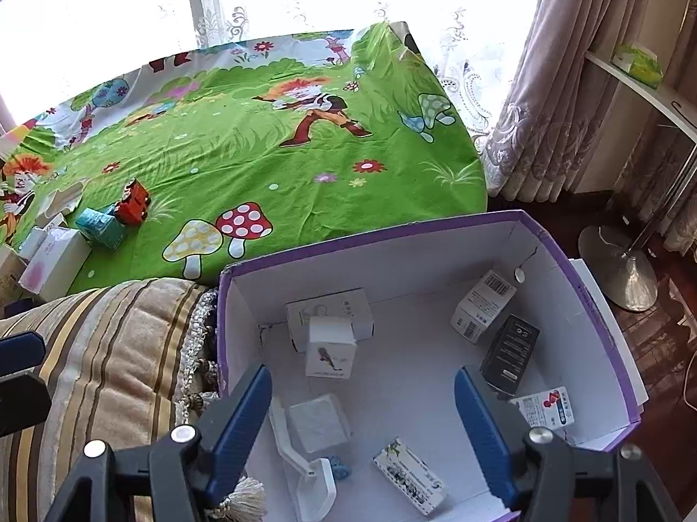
Prompt: Is the breadth of the white barcode carton at (x=489, y=297) smaller than 0.7 inches?
A. Yes
B. No
Response: B. No

Prompt: how far away is the white barcode carton at (x=489, y=297) from the camera in this shot
A. 13.3 inches
B. 5.5 inches
C. 8.6 inches
Response: A. 13.3 inches

